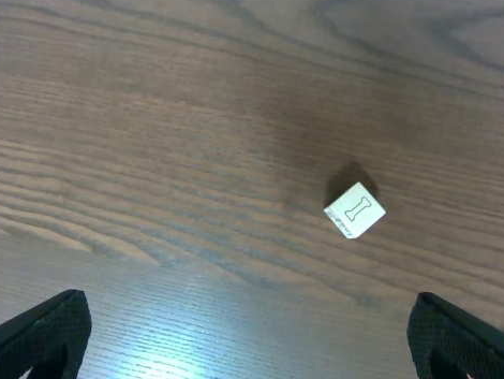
how far do I still have to push forward to be even with the block
(in cm) Answer in a sentence. Depth-wise, along the approach, the block lies in front of the fingers by 15.1 cm.
gripper axis vs the block: inside 4.1 cm? No
